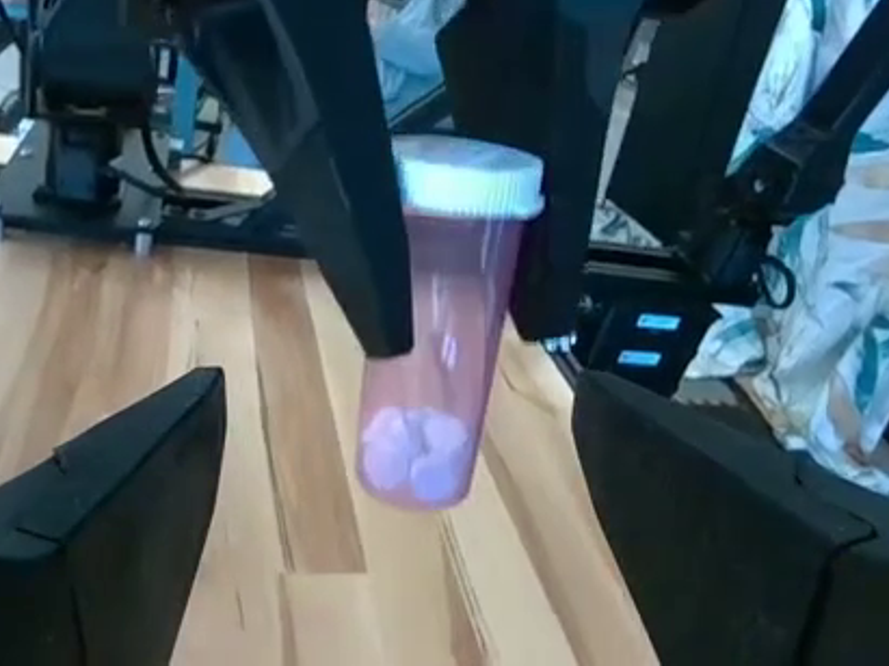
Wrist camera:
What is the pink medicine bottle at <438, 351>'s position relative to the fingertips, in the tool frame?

0.1 inches right / 0.3 inches up / 0.2 inches forward.

